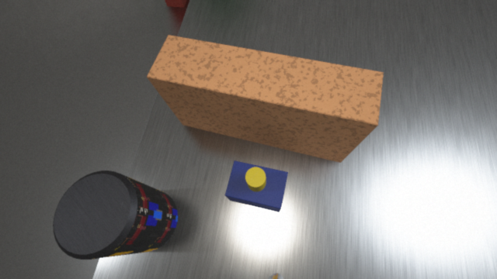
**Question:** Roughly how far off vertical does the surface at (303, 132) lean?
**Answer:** Around 0 deg

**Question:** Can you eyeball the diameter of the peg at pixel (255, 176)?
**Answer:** Around 21 millimeters

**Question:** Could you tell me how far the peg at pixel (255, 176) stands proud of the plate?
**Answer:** Around 28 millimeters

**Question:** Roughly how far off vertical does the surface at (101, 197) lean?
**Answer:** Around 90 deg

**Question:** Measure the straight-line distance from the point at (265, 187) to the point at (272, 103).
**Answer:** Around 97 millimeters

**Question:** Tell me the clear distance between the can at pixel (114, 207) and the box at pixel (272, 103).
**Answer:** Around 98 millimeters

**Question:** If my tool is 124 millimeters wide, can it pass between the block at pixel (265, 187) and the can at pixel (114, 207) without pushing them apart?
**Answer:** No

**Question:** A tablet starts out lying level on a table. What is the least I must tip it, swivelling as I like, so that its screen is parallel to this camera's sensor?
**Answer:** Around 22 deg

